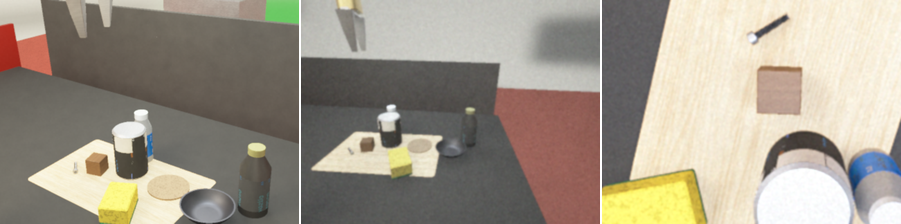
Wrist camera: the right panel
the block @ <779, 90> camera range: 42.8 centimeters
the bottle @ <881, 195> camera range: 36.8 centimeters
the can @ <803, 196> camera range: 36.7 centimeters
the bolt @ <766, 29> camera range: 44.8 centimeters
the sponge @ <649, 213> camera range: 45.7 centimeters
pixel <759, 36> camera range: 45.0 centimeters
